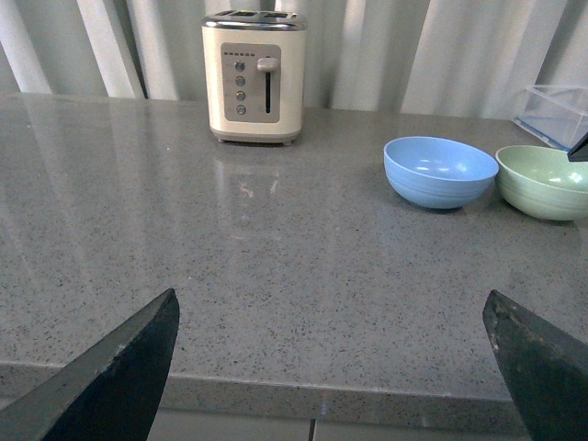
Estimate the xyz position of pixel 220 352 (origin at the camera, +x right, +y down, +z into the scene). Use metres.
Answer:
(-0.052, 0.089, 0.257)

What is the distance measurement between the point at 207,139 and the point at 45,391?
60.2cm

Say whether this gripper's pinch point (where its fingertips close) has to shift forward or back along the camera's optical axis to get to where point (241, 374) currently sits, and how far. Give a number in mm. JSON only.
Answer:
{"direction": "forward", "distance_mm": 141}

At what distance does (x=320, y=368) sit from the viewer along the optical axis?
24.8 cm

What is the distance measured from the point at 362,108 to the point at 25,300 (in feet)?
2.35

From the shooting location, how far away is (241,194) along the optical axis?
18.13 inches

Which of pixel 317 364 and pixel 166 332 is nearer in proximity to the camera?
pixel 166 332

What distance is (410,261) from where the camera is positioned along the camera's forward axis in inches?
13.96

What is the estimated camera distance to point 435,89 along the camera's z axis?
77.7cm

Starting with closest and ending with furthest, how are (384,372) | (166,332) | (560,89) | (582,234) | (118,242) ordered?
(166,332)
(384,372)
(118,242)
(582,234)
(560,89)

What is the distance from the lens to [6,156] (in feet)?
1.77

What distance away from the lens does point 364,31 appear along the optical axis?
703 mm

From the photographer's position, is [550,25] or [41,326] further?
[550,25]

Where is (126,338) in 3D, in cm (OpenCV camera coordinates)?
(-3.5, 2.4, 7.7)

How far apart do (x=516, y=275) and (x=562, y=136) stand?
1.506 ft

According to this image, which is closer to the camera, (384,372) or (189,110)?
(384,372)

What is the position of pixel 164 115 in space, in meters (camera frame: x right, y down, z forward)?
(-0.261, -0.224, 0.739)

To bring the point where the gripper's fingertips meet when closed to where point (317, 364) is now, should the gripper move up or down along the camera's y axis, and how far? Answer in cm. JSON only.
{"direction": "down", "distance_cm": 7.4}

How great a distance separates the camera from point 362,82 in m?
0.78

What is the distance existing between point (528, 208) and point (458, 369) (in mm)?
255

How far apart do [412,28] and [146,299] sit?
0.72m

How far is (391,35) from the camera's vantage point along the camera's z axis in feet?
2.36

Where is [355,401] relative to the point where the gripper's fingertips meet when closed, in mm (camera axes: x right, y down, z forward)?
(31, 95, 139)

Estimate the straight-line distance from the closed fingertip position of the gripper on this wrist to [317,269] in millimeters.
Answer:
238

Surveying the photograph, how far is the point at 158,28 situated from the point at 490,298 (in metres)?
0.83

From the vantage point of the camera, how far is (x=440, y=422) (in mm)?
242

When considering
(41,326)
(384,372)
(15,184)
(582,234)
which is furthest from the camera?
(15,184)
